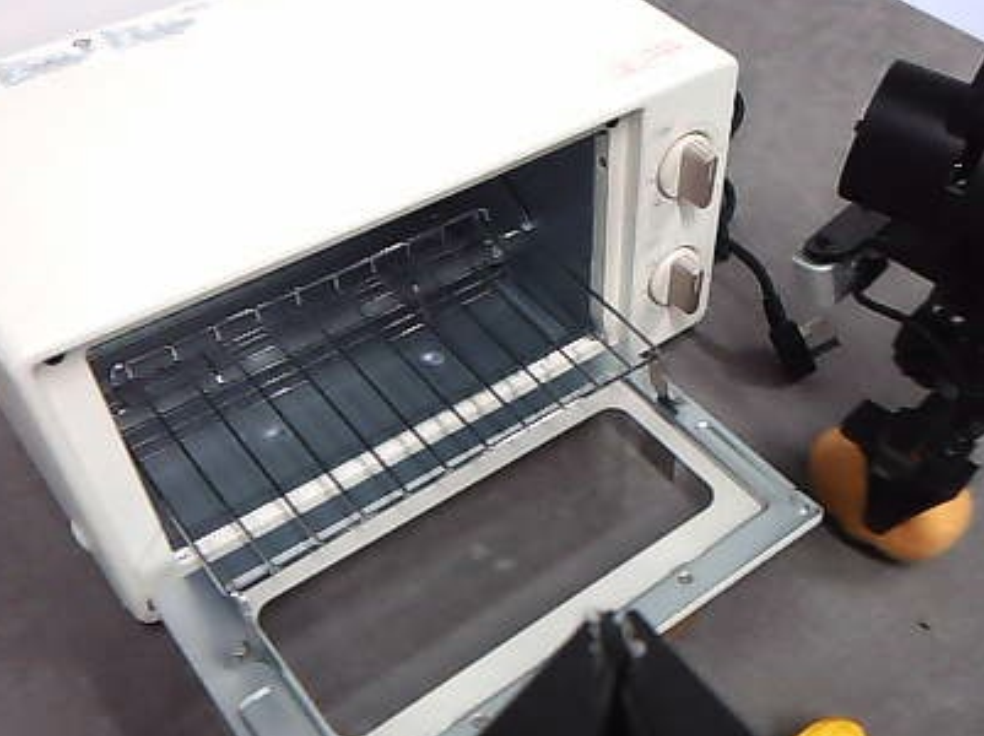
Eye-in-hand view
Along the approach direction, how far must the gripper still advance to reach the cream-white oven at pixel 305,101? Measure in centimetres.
42.4 centimetres.
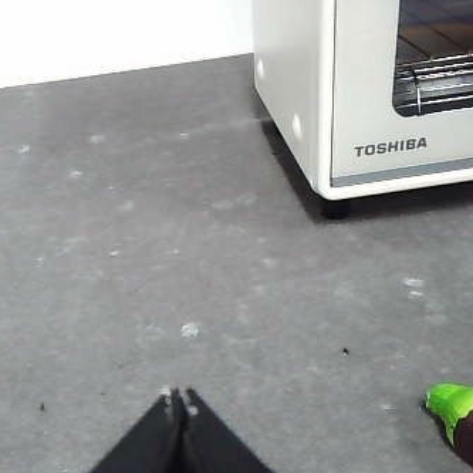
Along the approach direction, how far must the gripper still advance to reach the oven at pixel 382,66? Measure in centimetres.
25.5 centimetres.
